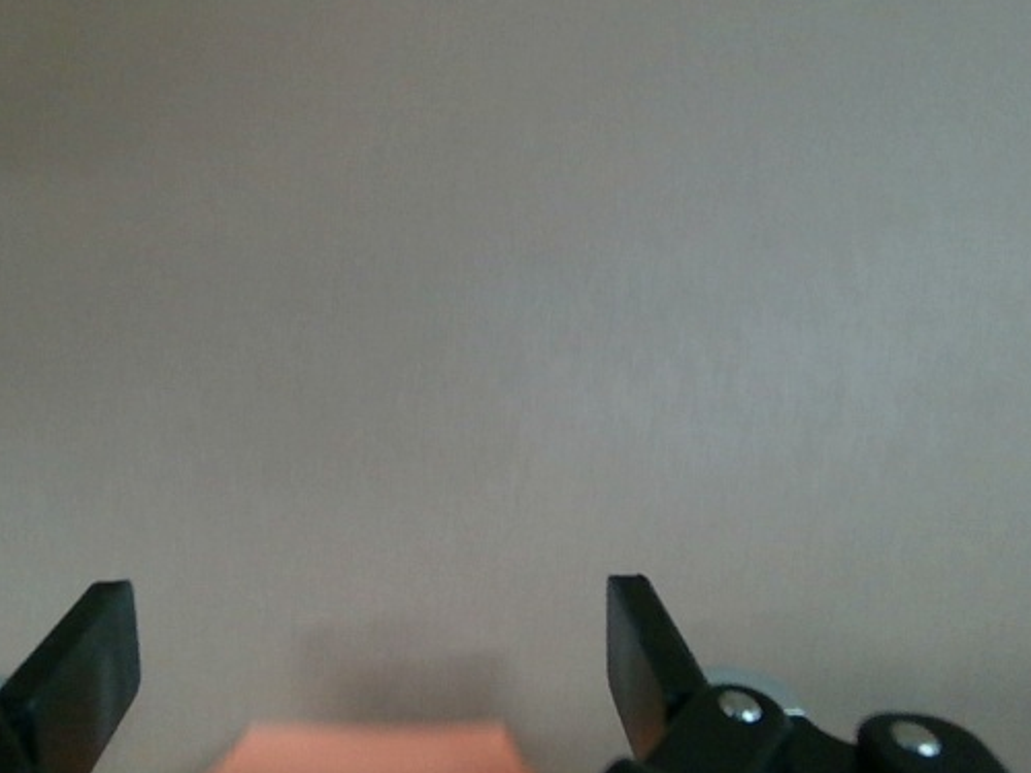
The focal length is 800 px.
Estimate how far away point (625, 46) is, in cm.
26.6
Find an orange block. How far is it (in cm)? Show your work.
Position in the image: (456, 755)
Edge pixels: (227, 756), (518, 756)
Apparent size = 518 − 227 = 291 px
Real size ≈ 7.3 cm
Distance = focal length × real size ÷ apparent size = 800 × 7.3 ÷ 291 = 20.1 cm
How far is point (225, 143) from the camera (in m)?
0.254
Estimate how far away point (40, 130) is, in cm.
25.6
